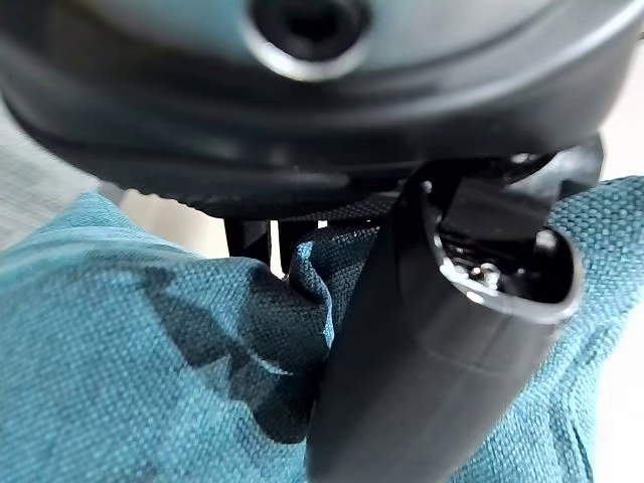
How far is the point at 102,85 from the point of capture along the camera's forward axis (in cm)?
4.9

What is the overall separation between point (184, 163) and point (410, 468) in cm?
9.1

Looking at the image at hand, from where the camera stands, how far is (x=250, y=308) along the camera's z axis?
0.079 metres

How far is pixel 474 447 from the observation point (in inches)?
3.09

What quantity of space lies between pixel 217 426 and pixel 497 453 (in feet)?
0.251

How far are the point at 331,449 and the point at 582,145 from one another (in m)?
0.094

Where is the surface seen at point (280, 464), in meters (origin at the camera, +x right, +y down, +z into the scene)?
(-0.015, 0.056, 0.080)

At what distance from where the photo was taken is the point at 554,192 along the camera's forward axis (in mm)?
64

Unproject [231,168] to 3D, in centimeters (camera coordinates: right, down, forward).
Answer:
(-2.1, -1.7, 6.2)

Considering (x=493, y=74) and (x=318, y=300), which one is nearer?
(x=493, y=74)

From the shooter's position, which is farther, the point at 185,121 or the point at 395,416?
the point at 395,416

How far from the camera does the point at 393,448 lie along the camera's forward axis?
0.078 m

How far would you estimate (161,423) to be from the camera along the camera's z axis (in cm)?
6.7

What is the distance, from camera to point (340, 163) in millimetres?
61

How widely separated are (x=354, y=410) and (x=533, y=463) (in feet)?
0.179

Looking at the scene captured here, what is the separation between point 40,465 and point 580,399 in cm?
13.8

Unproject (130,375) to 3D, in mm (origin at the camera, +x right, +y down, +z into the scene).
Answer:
(-47, 28, 70)

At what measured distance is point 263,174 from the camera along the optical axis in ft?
0.210

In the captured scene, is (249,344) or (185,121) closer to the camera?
(185,121)

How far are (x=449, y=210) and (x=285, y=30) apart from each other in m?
0.047

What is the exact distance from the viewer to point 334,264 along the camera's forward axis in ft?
0.286
